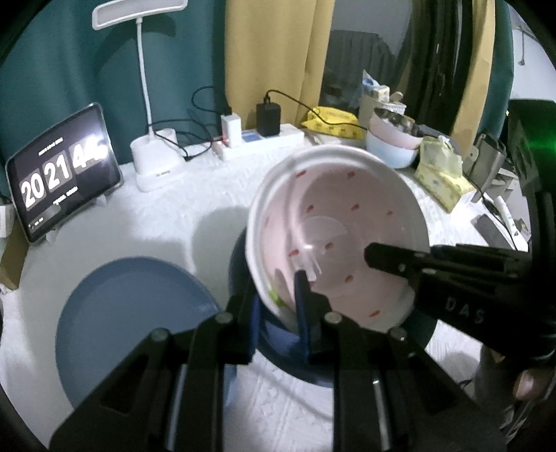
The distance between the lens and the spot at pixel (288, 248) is 0.152m.
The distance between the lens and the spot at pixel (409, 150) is 0.332m.
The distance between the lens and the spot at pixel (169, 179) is 0.336m.
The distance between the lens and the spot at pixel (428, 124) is 0.822m.
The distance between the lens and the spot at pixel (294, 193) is 0.146m.
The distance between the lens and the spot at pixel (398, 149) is 0.337m.
